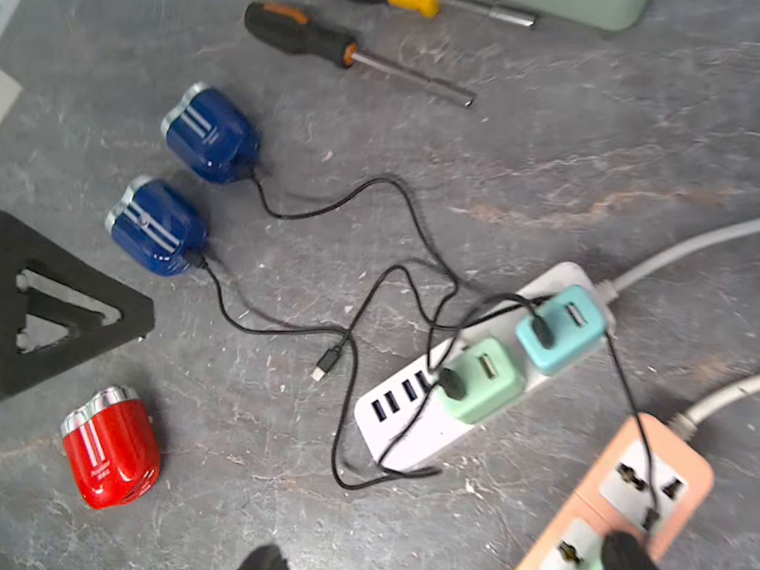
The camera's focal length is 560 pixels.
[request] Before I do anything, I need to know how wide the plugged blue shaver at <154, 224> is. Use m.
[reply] About 0.067 metres.
